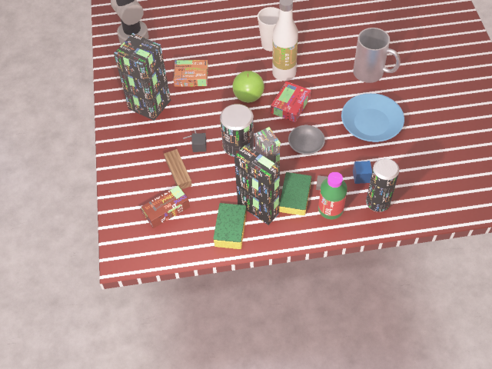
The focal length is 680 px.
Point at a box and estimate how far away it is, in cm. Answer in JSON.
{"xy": [143, 76], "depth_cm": 152.3}
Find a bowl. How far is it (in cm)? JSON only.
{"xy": [306, 139], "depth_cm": 160.3}
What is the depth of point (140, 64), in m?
1.494
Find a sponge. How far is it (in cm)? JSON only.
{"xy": [230, 226], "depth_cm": 144.1}
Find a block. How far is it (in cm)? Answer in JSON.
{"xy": [177, 169], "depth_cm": 154.5}
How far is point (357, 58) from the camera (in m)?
1.665
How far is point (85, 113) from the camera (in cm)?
250.9
